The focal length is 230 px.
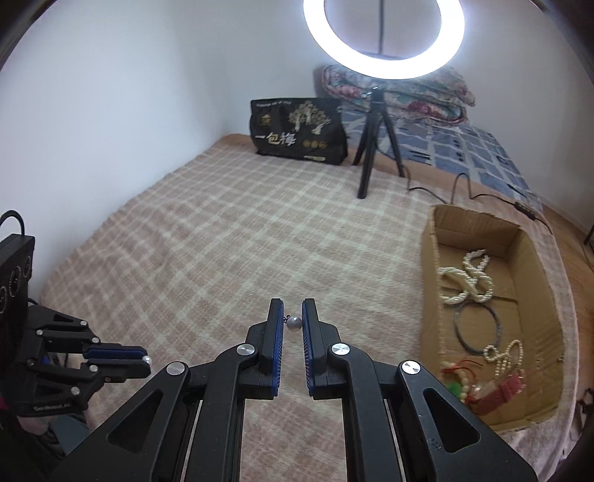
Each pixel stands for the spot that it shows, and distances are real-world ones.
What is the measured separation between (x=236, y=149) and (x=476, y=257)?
62.0cm

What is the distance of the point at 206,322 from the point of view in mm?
234

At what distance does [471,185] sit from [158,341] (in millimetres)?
646

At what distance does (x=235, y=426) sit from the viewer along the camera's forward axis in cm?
4.7

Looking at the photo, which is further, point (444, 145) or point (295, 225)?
point (444, 145)

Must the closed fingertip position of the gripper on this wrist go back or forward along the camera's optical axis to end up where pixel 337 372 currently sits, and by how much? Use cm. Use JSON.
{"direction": "back", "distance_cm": 5.8}

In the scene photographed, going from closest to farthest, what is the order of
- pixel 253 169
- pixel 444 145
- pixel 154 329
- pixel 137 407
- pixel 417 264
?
pixel 137 407 → pixel 154 329 → pixel 417 264 → pixel 253 169 → pixel 444 145

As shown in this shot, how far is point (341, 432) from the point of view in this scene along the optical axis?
0.142 m

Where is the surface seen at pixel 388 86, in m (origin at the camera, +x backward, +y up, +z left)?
(-0.805, 0.744, -0.448)

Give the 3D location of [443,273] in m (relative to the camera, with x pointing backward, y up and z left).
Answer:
(-0.228, -0.032, -0.179)

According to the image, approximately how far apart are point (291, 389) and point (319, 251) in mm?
173

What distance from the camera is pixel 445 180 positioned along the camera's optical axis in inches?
16.06

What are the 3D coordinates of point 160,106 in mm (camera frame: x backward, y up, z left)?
(-435, 361, 341)

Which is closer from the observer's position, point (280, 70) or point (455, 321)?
point (455, 321)

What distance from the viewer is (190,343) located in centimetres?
21.6

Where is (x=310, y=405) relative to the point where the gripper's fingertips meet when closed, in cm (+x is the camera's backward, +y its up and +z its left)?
(-3.5, -10.3, -1.5)

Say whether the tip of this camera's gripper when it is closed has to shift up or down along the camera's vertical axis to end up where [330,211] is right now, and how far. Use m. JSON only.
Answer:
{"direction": "up", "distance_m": 0.091}

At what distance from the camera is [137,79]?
1.117 ft

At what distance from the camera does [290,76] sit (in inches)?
31.20

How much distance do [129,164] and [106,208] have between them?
0.402 feet

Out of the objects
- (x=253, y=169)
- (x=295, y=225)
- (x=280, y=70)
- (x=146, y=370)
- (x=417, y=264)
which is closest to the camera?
(x=146, y=370)

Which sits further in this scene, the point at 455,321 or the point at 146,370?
the point at 455,321

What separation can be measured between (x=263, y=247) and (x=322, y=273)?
0.297ft

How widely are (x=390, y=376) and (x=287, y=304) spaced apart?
182 millimetres

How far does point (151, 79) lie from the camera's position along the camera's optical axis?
1.218 feet

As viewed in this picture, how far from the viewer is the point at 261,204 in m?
0.384

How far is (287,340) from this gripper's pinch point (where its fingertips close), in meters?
0.101
